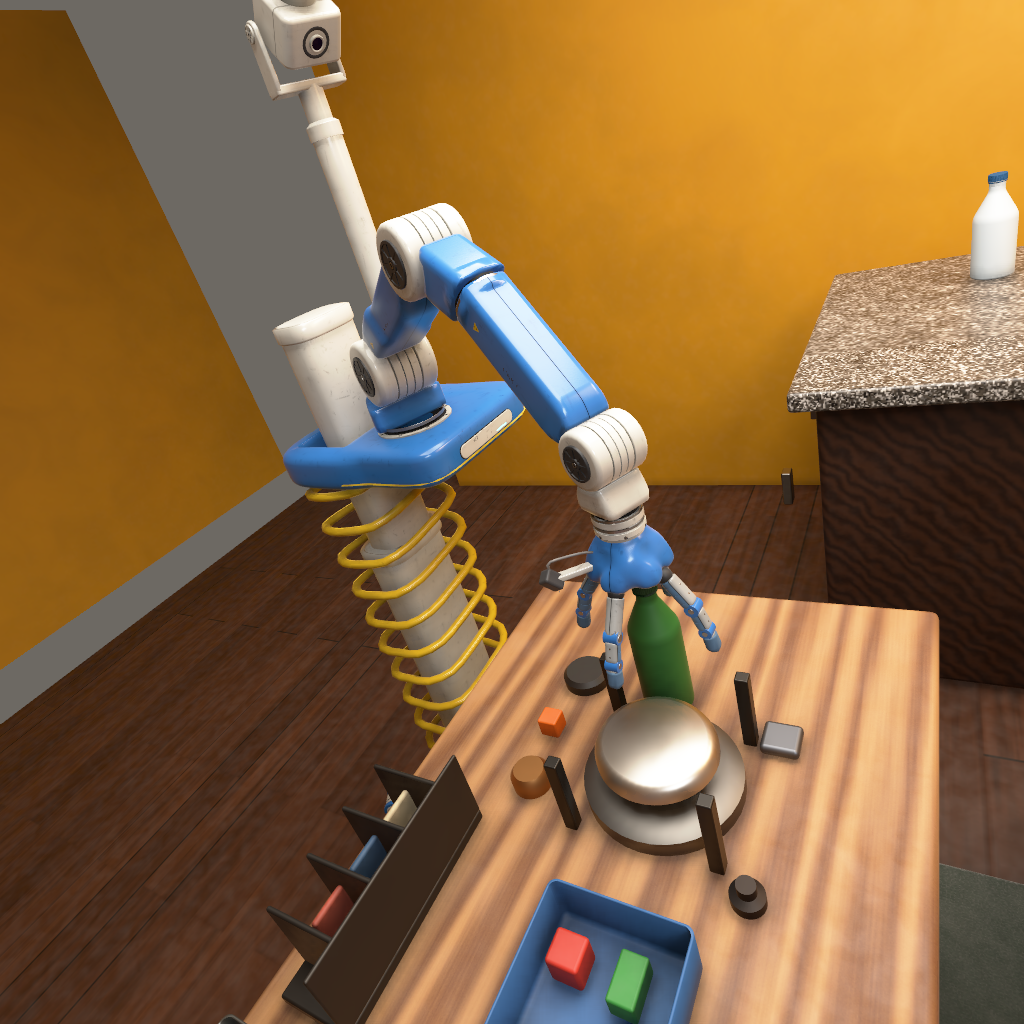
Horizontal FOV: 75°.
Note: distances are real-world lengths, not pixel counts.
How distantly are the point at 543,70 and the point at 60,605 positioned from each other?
3.57m

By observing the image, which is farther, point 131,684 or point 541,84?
point 131,684

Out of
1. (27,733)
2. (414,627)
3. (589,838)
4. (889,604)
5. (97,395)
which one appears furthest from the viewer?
(97,395)

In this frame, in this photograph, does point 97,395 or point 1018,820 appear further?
point 97,395

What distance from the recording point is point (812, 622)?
0.96m

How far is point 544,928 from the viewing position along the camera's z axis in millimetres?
661

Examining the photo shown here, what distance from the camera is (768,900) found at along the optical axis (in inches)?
25.80

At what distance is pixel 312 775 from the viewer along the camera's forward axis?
2159 millimetres

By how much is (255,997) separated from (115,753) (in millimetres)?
1344

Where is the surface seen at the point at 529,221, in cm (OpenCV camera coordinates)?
(7.3, -121.6, 277.0)

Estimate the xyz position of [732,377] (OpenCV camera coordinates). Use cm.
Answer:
(90.8, -55.4, 272.7)

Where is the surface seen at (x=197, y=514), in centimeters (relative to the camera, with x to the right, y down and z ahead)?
(-204.7, 1.6, 430.8)

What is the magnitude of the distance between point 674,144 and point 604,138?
0.27 meters

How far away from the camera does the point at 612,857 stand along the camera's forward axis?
0.74m

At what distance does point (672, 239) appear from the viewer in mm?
2545

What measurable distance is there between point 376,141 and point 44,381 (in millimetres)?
2222

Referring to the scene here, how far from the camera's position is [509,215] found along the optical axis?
2796 mm

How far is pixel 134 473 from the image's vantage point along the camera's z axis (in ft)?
12.99

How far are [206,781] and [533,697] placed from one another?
1.80 metres

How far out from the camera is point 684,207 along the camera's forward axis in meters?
2.46

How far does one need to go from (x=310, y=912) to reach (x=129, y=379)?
10.976 ft

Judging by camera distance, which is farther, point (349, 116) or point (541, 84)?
point (349, 116)

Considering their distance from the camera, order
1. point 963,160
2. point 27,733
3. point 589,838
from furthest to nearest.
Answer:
point 27,733, point 963,160, point 589,838
